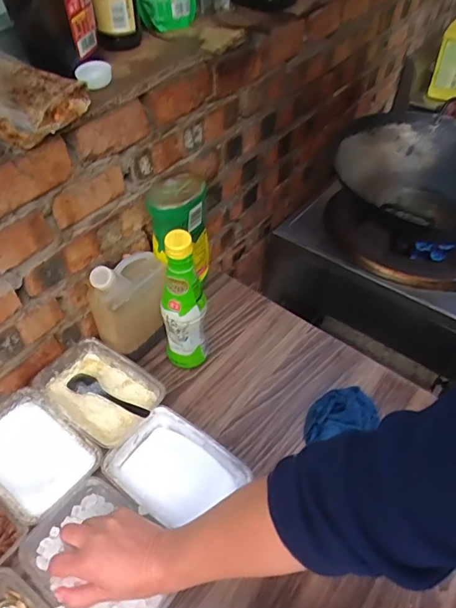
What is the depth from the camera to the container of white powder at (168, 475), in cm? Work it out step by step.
Edge pixels: (144, 419), (229, 496)
Physical span across the view: about 14.8 cm
Apparent span = sqrt((229 - 144)^2 + (496 - 419)^2) = 115 px
Focal length: about 450 px
Distance = focal length * physical span / apparent span = 450 * 14.8 / 115 = 57.9 cm
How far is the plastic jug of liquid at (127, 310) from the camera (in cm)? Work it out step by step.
Edge pixels: (127, 255), (127, 355)
Physical span across the view: about 14.8 cm
Apparent span = 355 - 255 = 100 px
Distance = focal length * physical span / apparent span = 450 * 14.8 / 100 = 66.6 cm
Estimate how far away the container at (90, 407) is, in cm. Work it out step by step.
Edge pixels: (60, 355), (137, 426)
Physical span across the view: about 15.4 cm
Apparent span = sqrt((137 - 60)^2 + (426 - 355)^2) = 105 px
Distance = focal length * physical span / apparent span = 450 * 15.4 / 105 = 66.0 cm
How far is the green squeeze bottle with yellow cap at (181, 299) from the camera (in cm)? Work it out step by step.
Edge pixels: (182, 229), (185, 369)
Physical span across the view: about 19.8 cm
Apparent span = sqrt((185 - 182)^2 + (369 - 229)^2) = 140 px
Distance = focal length * physical span / apparent span = 450 * 19.8 / 140 = 63.6 cm
